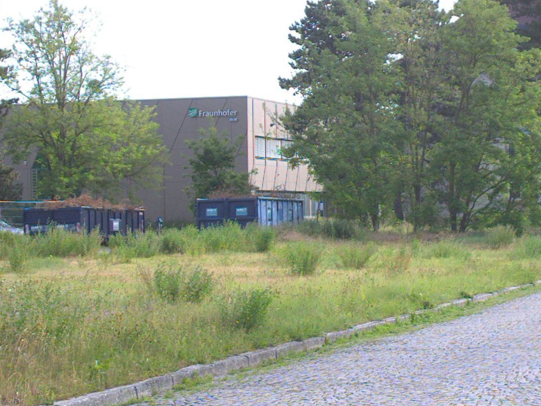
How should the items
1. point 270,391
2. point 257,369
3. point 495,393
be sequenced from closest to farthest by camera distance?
point 495,393
point 270,391
point 257,369

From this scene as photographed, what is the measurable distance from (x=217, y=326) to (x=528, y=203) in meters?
49.5

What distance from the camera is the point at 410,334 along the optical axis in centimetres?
2225

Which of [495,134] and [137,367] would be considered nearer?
[137,367]

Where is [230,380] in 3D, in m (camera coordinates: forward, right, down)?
(16.38, -0.39, 1.72)

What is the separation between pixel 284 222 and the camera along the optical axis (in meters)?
64.2

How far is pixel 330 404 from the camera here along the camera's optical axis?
1360 cm

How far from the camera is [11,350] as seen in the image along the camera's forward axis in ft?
47.1

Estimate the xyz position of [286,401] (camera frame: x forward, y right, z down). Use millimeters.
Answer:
(13886, 137, 1633)

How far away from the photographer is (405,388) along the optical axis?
14.5 meters

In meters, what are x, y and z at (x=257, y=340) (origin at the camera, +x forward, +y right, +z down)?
(18.32, -0.15, 1.49)

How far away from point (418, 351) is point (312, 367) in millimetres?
1963

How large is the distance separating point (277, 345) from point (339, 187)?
51831 millimetres

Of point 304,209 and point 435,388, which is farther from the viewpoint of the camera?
point 304,209

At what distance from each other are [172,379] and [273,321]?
3832 millimetres

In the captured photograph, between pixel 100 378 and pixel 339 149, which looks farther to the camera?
pixel 339 149

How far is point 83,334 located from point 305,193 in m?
50.5

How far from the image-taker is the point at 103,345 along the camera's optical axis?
618 inches

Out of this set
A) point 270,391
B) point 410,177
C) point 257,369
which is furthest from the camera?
point 410,177

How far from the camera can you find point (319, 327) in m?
20.2

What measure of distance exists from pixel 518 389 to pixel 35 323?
4434 mm

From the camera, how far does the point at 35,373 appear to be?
1426 centimetres

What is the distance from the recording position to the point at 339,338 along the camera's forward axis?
20.5 m
